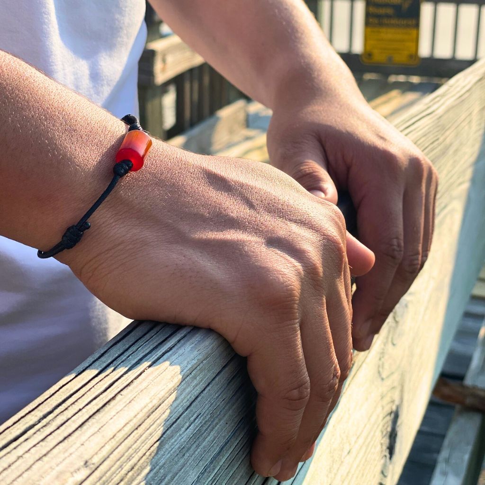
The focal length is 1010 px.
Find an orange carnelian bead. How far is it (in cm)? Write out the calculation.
Location: (135, 148)
Endpoints: (130, 170), (142, 131)
Span in pixels = sqrt((142 - 130)**2 + (170 - 131)**2) = 41 px
Real span ~ 1.6 cm
Depth = focal length * real span / span in pixels = 1010 * 1.6 / 41 = 39.4 cm
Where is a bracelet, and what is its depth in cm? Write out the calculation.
Location: (120, 169)
Endpoints: (42, 259), (144, 130)
Span in pixels = sqrt((144 - 42)**2 + (259 - 130)**2) = 164 px
Real span ~ 6.3 cm
Depth = focal length * real span / span in pixels = 1010 * 6.3 / 164 = 38.8 cm
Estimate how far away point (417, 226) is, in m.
0.524
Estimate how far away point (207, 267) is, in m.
0.376
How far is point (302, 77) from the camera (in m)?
0.567
